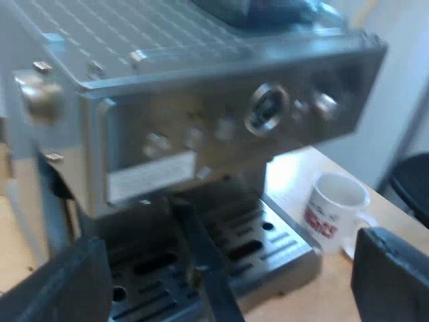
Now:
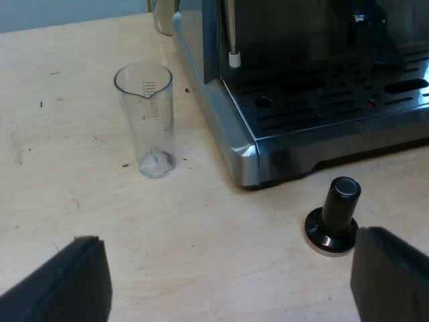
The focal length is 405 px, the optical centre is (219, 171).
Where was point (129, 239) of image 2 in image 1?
out of view
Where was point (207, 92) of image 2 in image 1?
hidden
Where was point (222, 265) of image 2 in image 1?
out of view
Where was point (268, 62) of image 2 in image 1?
[119, 243]
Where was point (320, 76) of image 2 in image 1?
[170, 249]
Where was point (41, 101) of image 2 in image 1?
out of view
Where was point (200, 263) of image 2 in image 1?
out of view
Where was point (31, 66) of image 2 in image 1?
out of view
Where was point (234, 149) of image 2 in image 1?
out of view
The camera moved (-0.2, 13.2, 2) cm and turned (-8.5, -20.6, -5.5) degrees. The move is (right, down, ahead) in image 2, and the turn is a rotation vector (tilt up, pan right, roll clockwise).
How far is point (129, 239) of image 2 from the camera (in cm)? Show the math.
Match in image 1: out of view, so can't triangulate
Depth ≈ 38.2 cm
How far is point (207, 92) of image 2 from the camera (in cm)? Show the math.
Match in image 1: hidden, so can't triangulate
Depth ≈ 45.8 cm
